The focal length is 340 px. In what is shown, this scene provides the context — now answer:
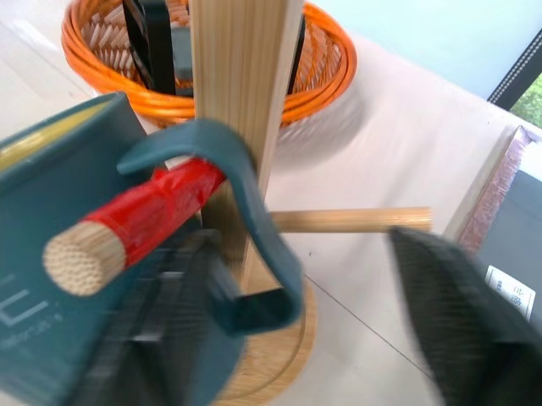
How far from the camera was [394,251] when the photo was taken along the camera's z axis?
0.10m

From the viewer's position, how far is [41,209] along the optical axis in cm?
7.2

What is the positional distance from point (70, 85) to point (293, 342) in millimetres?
316

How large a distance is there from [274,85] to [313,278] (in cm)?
17.6

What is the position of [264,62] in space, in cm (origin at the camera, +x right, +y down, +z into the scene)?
(0.0, -3.5, 8.2)

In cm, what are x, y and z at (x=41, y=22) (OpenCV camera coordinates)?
(-26.4, -21.3, 38.8)

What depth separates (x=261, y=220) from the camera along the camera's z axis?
94 mm

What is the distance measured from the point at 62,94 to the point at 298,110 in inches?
9.04

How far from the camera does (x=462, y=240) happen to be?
10.59 inches

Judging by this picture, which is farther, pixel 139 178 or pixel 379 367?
pixel 379 367

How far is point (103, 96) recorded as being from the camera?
9.1 cm

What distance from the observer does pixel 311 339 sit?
208 mm

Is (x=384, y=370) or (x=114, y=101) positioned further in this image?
(x=384, y=370)

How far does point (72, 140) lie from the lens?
0.08 m

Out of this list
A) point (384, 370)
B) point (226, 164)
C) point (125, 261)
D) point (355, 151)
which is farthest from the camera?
point (355, 151)

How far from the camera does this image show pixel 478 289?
0.07 m

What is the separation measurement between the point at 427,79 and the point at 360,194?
24.8 cm

